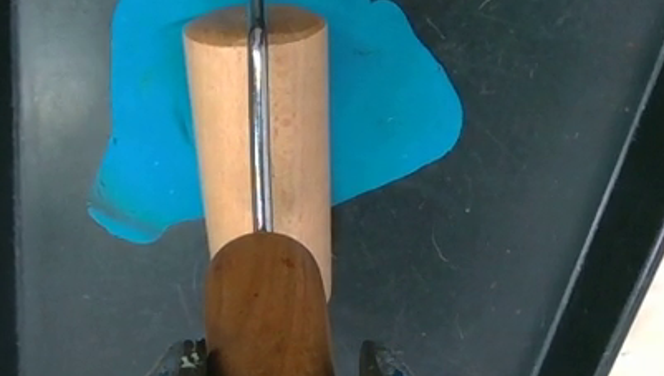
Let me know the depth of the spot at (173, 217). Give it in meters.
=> around 0.244 meters
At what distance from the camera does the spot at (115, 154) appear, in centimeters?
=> around 23.3 centimeters
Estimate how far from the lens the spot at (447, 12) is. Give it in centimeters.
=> around 22.8 centimeters
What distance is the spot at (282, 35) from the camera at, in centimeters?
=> around 18.6 centimeters
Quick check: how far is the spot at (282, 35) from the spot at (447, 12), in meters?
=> around 0.066 meters
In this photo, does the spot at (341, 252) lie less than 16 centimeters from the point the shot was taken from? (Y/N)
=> N
